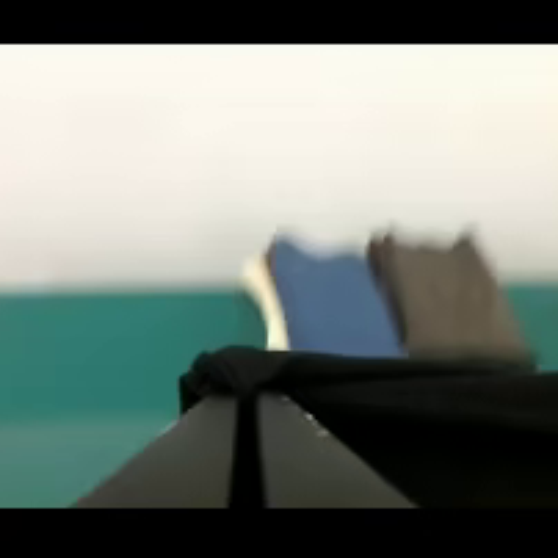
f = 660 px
**Estimate the distance between the camera and the spot at pixel (269, 183).
(A) 134.8 cm
(B) 255.0 cm
(C) 482.6 cm
(D) 71.2 cm**
D

**Estimate the distance between the camera and the spot at pixel (545, 263).
(A) 8.6 cm
(B) 38.1 cm
(C) 18.1 cm
(D) 80.4 cm**
D

**Estimate the distance between the camera and the spot at pixel (114, 100).
(A) 121.9 cm
(B) 64.6 cm
(C) 229.9 cm**
B

**Estimate the distance between the camera and the spot at pixel (233, 98).
(A) 65.5 cm
(B) 123.1 cm**
A

**Estimate the distance between the camera and the spot at pixel (426, 117).
(A) 105.6 cm
(B) 68.6 cm
(C) 44.5 cm**
B

**Estimate the distance between the camera and the spot at pixel (551, 189).
(A) 37.8 cm
(B) 19.1 cm
(C) 74.8 cm**
C

